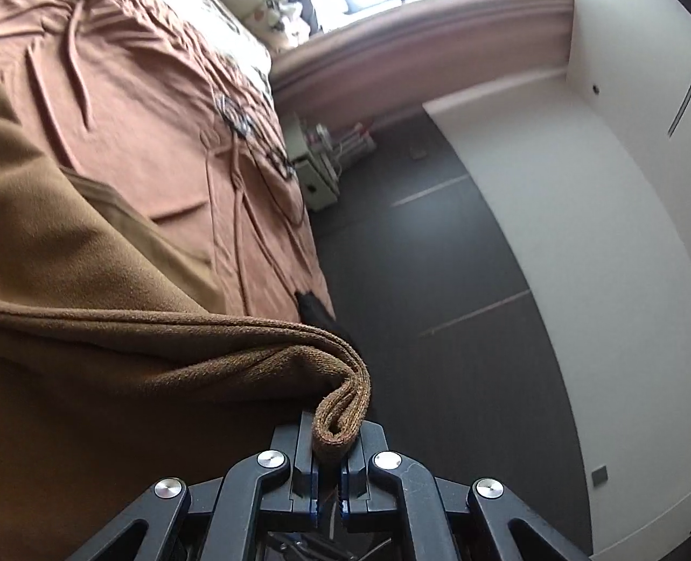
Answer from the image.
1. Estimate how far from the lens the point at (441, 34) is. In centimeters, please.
Around 134.0 cm.
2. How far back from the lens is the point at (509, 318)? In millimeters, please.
I'd say 1434 mm.
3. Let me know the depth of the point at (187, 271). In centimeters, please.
34.9 cm, roughly.
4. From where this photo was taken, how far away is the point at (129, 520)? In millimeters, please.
I'd say 44 mm.
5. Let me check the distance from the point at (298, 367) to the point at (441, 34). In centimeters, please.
I'd say 190.2 cm.
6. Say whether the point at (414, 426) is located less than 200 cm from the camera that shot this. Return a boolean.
True
